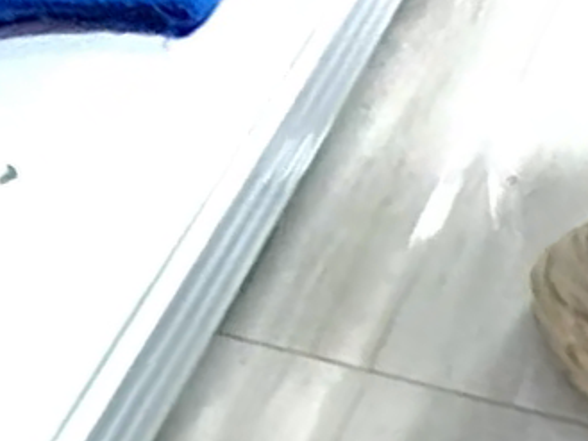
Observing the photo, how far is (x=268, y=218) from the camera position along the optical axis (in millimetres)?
536

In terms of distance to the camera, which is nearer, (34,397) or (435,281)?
(435,281)

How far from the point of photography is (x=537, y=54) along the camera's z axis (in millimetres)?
762

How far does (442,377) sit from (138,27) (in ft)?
0.80

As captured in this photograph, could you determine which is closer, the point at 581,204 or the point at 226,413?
the point at 226,413

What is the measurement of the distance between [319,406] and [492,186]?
0.18m

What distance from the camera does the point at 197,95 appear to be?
640 mm

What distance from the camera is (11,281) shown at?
700mm

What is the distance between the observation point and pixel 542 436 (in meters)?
0.55

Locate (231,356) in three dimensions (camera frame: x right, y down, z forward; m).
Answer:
(-0.033, 0.073, 0.611)

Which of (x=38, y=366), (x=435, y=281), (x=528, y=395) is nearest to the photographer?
(x=528, y=395)

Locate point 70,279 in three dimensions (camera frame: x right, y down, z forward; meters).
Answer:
(-0.137, 0.036, 0.708)

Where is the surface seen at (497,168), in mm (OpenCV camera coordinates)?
(124, -31, 673)

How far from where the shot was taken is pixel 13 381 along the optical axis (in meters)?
0.73

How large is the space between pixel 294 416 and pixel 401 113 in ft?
0.80

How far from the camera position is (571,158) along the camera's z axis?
0.67 m

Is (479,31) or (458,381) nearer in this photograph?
(458,381)

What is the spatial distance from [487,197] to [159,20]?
21.8cm

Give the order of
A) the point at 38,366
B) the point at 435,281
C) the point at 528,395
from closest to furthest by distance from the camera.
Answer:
the point at 528,395
the point at 435,281
the point at 38,366

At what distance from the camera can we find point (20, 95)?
610 mm

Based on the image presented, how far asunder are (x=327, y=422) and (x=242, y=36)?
0.22 metres

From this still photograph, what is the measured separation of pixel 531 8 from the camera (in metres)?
0.81

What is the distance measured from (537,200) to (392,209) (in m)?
0.09
